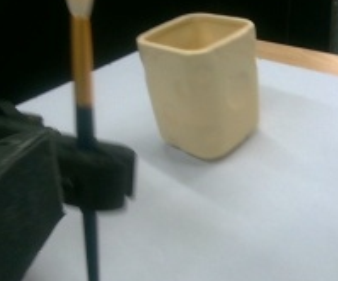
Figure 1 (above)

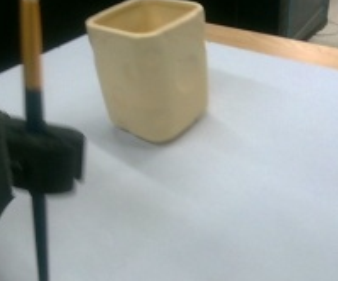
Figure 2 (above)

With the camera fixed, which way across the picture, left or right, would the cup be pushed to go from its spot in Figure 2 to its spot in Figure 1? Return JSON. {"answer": "right"}
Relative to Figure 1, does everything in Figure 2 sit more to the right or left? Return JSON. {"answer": "left"}
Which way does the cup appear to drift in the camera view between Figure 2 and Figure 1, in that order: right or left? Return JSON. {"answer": "right"}
